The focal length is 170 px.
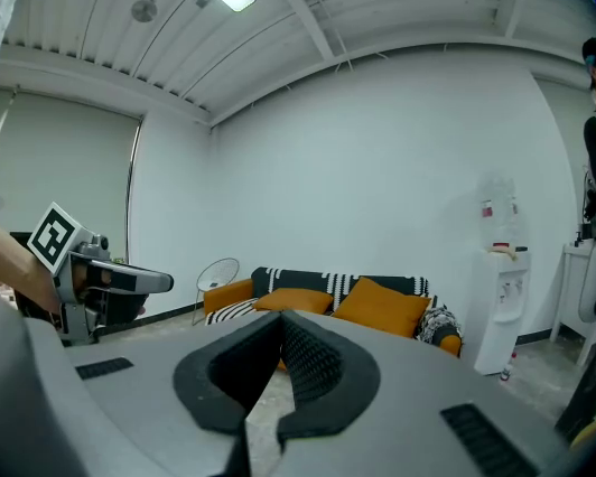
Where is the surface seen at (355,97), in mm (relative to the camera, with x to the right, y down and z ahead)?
(593, -1360, 1314)

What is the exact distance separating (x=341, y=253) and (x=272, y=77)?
2.199m

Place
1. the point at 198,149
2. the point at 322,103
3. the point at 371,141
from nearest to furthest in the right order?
the point at 371,141
the point at 322,103
the point at 198,149

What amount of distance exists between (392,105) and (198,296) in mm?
3050

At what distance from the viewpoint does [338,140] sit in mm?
1423

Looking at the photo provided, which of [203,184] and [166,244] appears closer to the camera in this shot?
[166,244]

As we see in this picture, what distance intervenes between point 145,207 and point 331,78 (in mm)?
2569

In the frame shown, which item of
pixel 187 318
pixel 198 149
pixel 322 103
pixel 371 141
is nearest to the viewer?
pixel 371 141

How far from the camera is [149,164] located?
4.897 feet

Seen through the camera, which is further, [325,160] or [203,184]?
[203,184]

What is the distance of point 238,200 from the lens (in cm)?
202.5

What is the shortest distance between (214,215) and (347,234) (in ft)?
6.059

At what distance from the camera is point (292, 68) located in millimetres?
1406

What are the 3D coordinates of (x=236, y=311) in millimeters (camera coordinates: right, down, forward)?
(-495, 614, 1300)

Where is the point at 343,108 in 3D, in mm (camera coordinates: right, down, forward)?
(469, -1270, 1377)

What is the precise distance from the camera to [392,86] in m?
1.139

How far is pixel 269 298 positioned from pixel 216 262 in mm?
1116

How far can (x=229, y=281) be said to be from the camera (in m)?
1.921

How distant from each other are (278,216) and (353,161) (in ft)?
2.964

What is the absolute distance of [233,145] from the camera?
2093 mm

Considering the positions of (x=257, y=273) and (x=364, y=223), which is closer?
(x=364, y=223)

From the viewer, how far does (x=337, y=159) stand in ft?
4.722

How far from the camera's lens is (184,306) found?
72.42 inches
